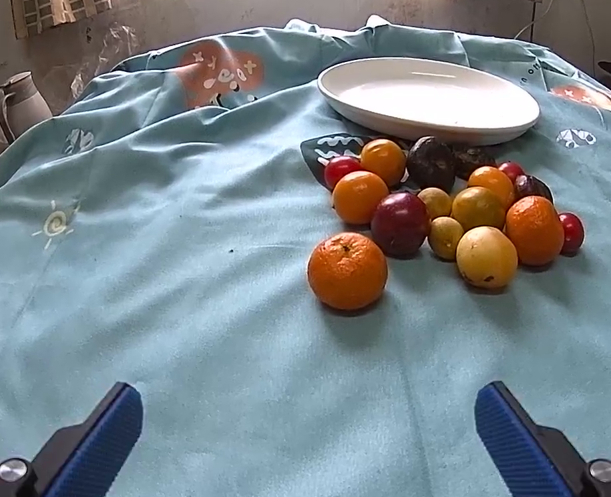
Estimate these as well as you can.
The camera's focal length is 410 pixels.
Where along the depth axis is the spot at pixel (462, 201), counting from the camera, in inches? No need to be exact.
10

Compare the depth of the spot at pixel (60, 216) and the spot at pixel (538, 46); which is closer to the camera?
spot at pixel (60, 216)

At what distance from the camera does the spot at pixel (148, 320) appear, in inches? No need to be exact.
9

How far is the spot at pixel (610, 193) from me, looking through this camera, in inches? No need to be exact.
12

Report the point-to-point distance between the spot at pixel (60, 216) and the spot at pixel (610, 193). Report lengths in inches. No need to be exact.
19

